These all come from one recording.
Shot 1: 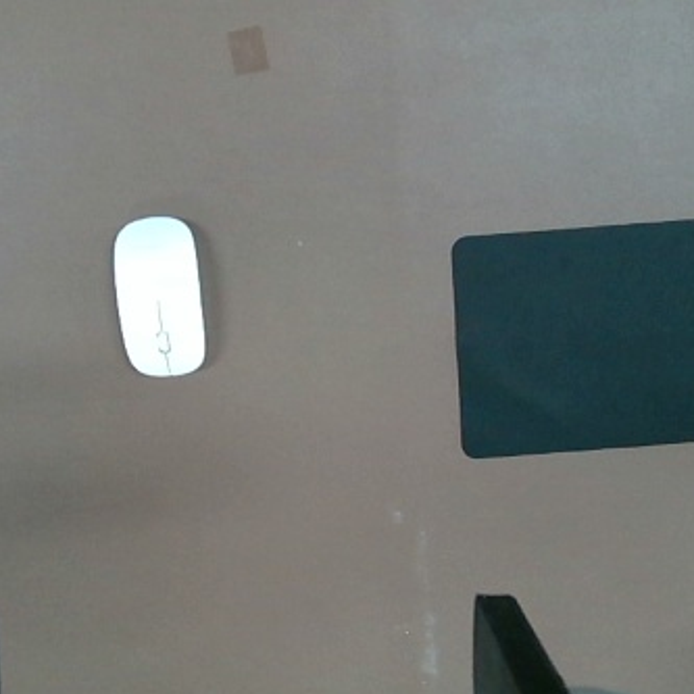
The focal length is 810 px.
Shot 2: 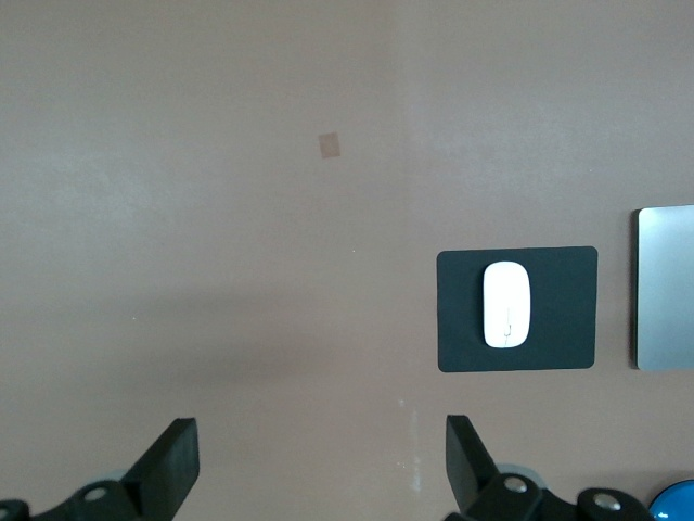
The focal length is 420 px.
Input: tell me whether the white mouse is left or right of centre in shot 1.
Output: Left.
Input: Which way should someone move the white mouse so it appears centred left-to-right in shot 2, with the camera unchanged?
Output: Left.
